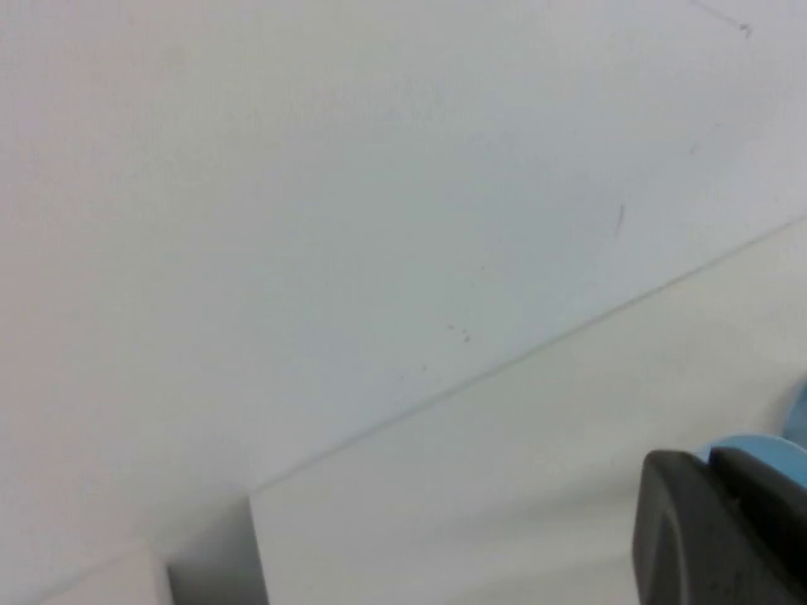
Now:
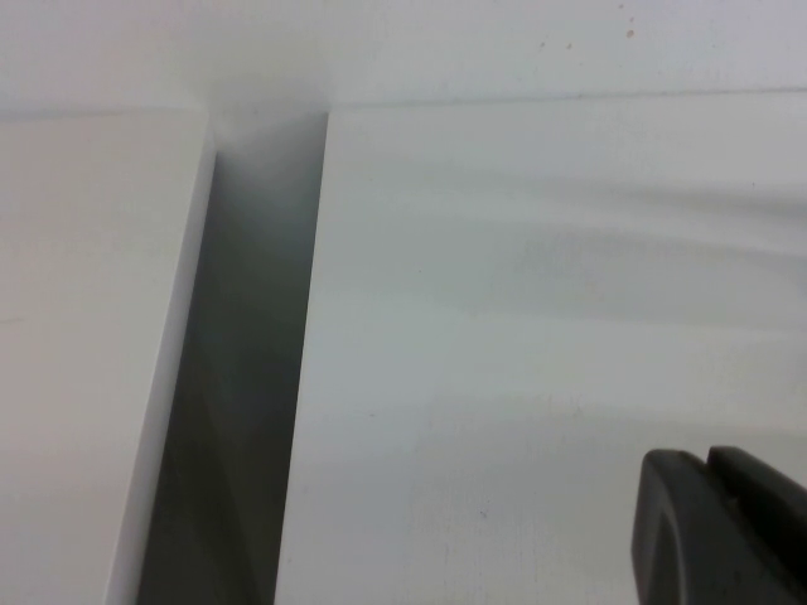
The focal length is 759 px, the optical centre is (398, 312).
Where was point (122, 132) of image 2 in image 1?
[85, 604]
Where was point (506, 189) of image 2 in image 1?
[419, 542]
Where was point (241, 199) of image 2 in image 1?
[202, 581]
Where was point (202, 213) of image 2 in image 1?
out of view
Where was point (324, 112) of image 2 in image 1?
[245, 496]
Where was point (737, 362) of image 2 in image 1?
out of view
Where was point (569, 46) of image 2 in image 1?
[417, 367]
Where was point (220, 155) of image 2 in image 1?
[170, 567]
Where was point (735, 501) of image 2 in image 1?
on the gripper
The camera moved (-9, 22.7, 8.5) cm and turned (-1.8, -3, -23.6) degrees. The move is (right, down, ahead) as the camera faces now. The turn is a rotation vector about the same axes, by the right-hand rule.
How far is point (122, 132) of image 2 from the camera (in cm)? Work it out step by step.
Same point in image 1: (85, 604)
Lens distortion: small
With the camera's turn undone = (85, 604) rotated by (1.8, 3, 23.6) degrees = (50, 435)
Disparity in y = 435 − 132 = 303 px
Pixels from centre = 435 − 312 = 123 px
Depth = (focal length × move down − pixels from centre × move ahead) ÷ disparity = (759 × 22.7 − 123 × 8.5) ÷ 303 = (17229.3 − 1045.5) ÷ 303 = 16183.8 ÷ 303 = 53.4 cm
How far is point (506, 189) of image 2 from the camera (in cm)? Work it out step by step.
Same point in image 1: (419, 542)
Lens distortion: small
With the camera's turn undone = (419, 542) rotated by (1.8, 3, 23.6) degrees = (369, 514)
Disparity in y = 514 − 189 = 325 px
Pixels from centre = 514 − 312 = 202 px
Depth = (focal length × move down − pixels from centre × move ahead) ÷ disparity = (759 × 22.7 − 202 × 8.5) ÷ 325 = (17229.3 − 1717) ÷ 325 = 15512.3 ÷ 325 = 47.7 cm
